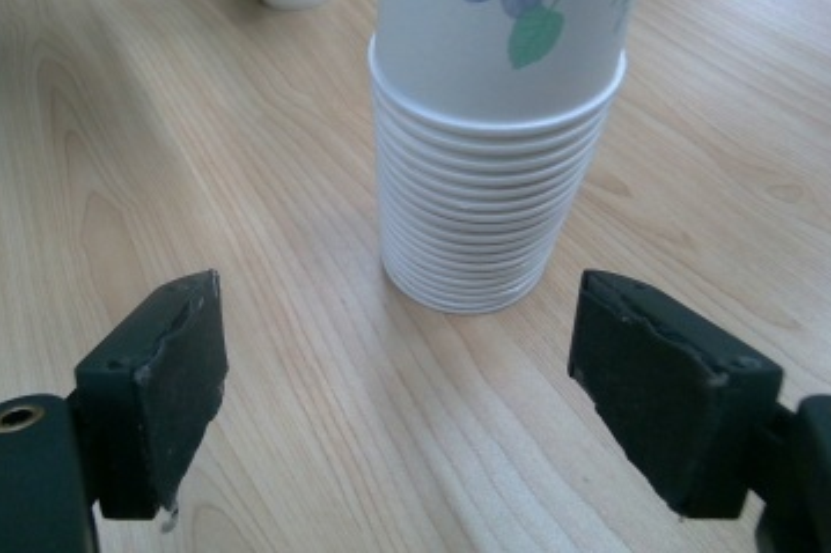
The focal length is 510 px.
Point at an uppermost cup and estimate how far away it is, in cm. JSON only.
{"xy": [496, 61], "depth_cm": 11.5}
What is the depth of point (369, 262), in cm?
22.4
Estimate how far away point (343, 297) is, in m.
0.215
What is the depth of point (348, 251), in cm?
22.9
